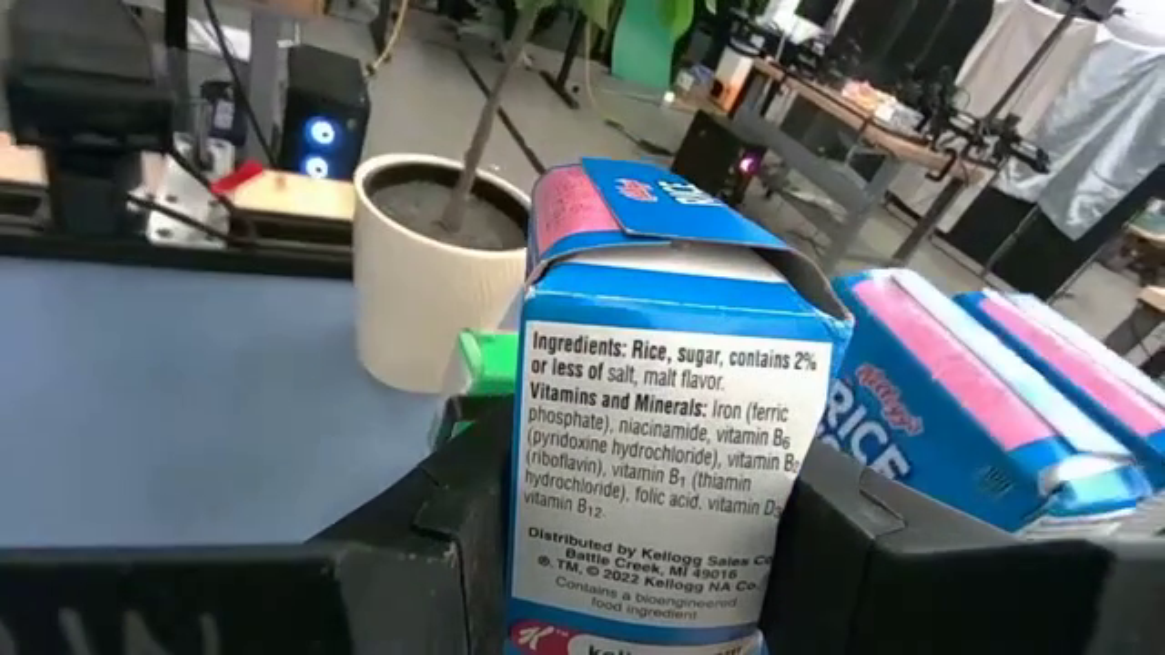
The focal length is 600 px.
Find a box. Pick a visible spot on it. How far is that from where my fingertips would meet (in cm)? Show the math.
Where the fingertips would meet: pixel (639, 433), depth ≈ 10.9 cm
Box: pixel (636, 583), depth ≈ 8.0 cm
Forward = object depth - fingertip depth = 8.0 - 10.9 = -2.9 cm
Right of the fingertips ≈ -0.3 cm
Down from the fingertips ≈ 1.5 cm
Straight-line distance = √(forward² + right² + down²) = √((-2.9)² + (-0.3)² + 1.5²) = 3.3 cm
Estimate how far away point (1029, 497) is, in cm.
11.4
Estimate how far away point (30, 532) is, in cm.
28.8
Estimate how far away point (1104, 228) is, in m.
3.820
